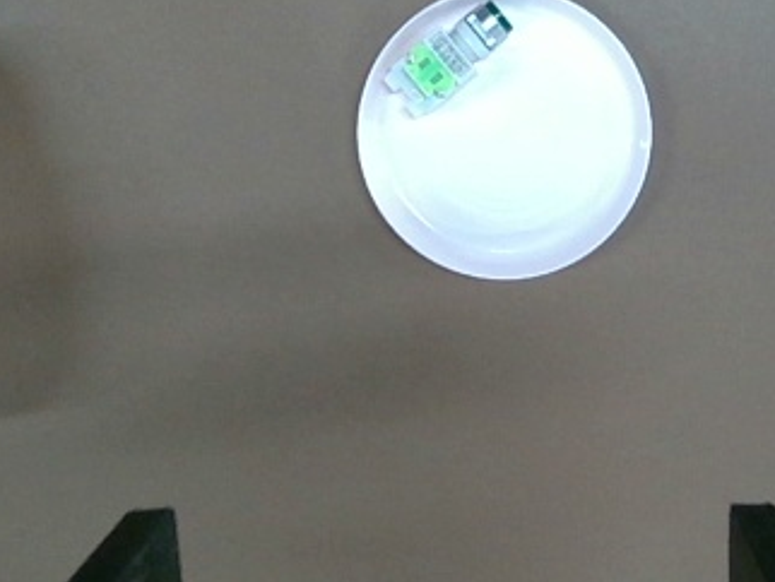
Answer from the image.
[request] Lateral shift needed to align the end effector with the pink plate seen at (523, 191) in cm? No need to be exact. Positive means left.
[reply] -2
[request] Is the gripper going to be short of the pink plate seen at (523, 191) even after moving 96 cm in the direction it points?
[reply] No
